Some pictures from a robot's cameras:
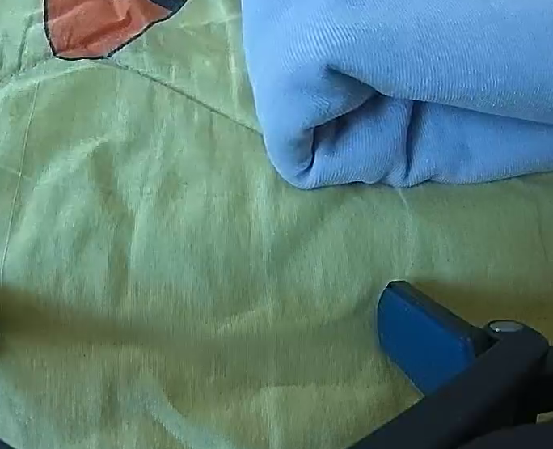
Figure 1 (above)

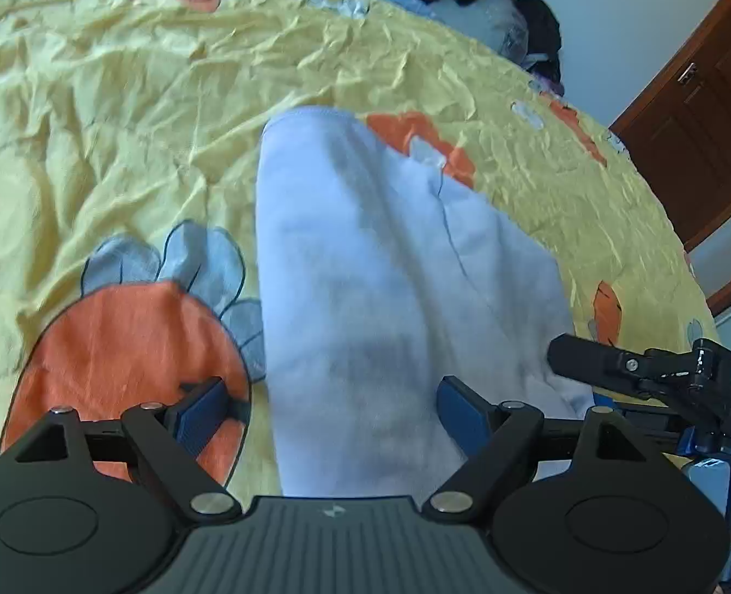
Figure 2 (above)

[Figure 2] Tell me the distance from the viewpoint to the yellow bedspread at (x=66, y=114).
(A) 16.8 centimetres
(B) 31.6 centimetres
(A)
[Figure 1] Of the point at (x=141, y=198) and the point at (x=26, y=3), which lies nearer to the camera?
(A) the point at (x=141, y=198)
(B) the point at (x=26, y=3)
(A)
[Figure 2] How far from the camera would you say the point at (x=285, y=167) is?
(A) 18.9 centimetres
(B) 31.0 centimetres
(A)
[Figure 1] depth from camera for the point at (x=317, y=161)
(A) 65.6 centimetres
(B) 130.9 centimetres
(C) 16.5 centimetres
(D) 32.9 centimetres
(C)
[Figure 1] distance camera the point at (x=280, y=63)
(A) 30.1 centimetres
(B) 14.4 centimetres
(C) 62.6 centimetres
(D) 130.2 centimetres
(B)
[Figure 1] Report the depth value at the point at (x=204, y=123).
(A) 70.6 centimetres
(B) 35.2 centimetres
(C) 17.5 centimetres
(C)
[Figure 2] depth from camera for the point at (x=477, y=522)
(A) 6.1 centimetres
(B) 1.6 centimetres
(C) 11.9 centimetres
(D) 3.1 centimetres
(A)
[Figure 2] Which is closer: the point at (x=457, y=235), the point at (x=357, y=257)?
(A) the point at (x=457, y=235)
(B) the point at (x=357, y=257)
(B)
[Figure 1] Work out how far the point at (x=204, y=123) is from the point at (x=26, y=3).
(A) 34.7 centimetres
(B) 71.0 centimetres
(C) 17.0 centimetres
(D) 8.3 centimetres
(D)
